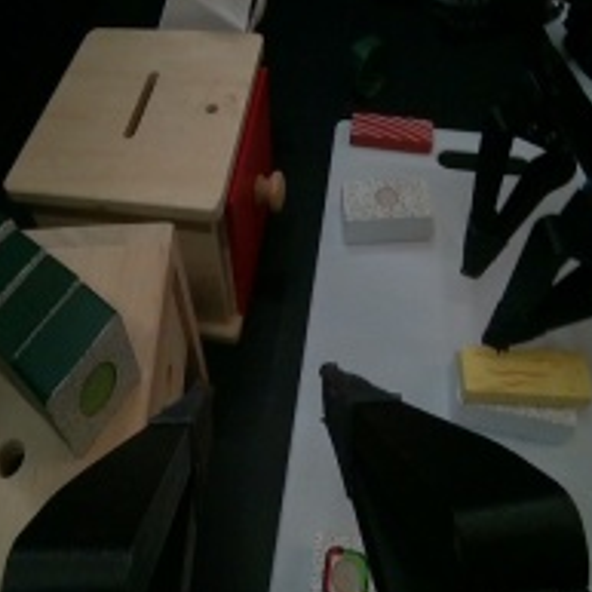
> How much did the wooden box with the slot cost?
The photo can't show its price.
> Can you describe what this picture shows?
Black gripper fingers reach over a dark surface with light wooden boxes and a green-striped block on the left, and a white board holding small red, white and yellow blocks on the right.
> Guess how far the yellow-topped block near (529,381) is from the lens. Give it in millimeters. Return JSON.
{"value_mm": 299}
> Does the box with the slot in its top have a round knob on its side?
Yes, it does.
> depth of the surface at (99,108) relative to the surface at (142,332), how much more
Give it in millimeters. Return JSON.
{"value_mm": 111}
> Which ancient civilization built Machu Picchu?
The Inca.
